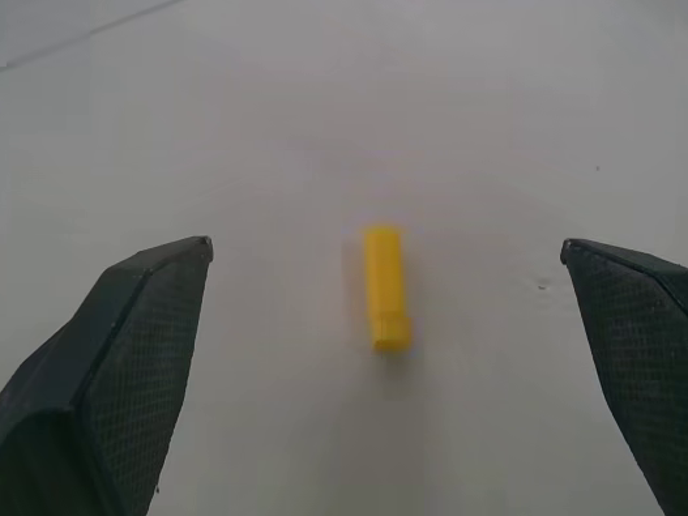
The cap measures 10 mm across.
Judging from the image, the cap is about 34 mm long.
The range from the camera to the cap is 134 mm.
